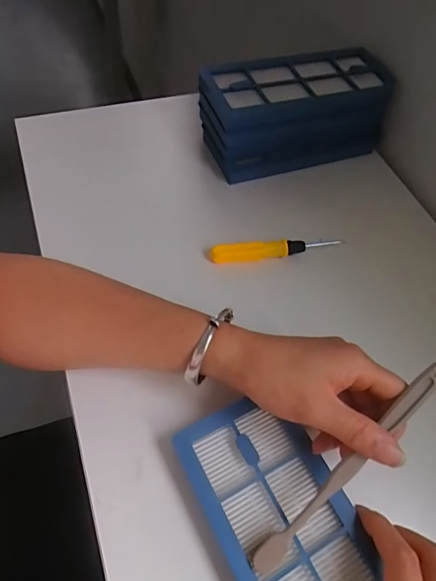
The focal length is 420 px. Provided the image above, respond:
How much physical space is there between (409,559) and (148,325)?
8.24 inches

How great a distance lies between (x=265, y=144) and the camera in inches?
17.20

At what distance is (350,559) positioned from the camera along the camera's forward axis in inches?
10.31

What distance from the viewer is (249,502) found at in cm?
27.4

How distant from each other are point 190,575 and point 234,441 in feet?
0.279

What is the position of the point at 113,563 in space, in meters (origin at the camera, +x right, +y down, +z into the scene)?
(-0.066, 0.173, 0.264)

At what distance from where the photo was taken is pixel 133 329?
0.947ft

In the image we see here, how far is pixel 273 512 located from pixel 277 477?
2.3cm

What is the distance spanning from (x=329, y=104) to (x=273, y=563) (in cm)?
41.0

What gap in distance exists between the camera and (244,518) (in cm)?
26.9

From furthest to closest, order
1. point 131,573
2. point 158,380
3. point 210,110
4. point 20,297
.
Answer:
point 210,110 → point 158,380 → point 20,297 → point 131,573

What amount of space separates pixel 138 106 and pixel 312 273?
1.068ft

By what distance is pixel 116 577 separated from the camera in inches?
10.24

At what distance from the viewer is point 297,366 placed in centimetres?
26.3

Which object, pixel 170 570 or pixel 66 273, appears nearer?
pixel 170 570

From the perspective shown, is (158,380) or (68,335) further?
(158,380)

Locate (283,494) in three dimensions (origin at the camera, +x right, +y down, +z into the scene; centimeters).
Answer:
(4.4, 13.7, 28.0)

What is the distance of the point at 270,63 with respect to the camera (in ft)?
1.505

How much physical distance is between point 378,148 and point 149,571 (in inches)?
18.80

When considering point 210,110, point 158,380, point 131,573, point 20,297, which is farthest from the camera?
point 210,110

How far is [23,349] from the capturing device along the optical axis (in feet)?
0.995

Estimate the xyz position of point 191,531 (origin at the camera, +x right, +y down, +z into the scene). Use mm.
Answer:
(-18, 159, 276)
